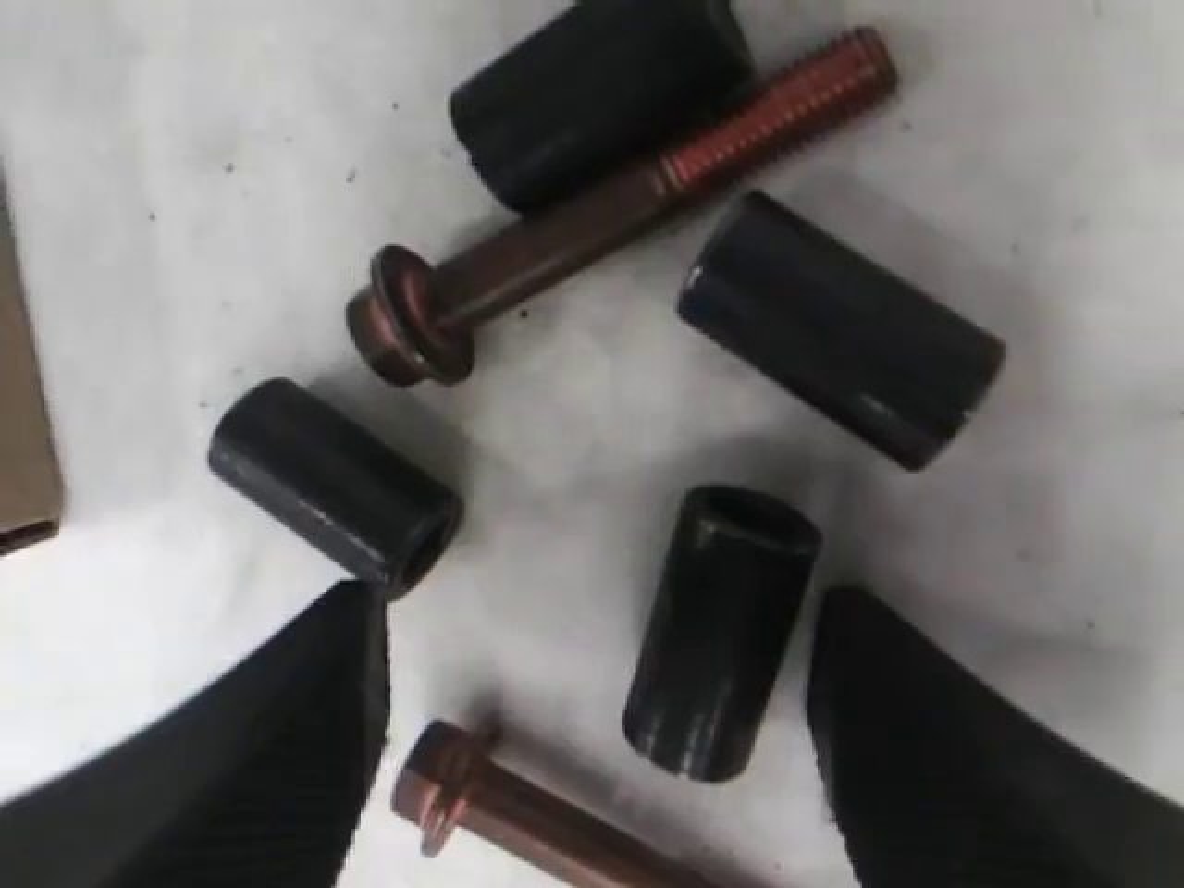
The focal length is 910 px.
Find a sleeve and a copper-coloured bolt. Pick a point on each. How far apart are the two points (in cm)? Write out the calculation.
Sleeve: pixel (718, 628), depth: about 11.3 cm
Copper-coloured bolt: pixel (631, 197), depth: about 11.3 cm
Offset in the image plane: about 5.4 cm
Depth offset = 11.3 - 11.3 = 0.0 cm
Distance = sqrt(offset in the image plane^2 + depth offset^2) = sqrt(5.4^2 + 0.0^2) = 5.4 cm
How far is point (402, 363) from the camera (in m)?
0.123
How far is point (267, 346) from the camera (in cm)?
15.4
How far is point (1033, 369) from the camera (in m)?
0.114
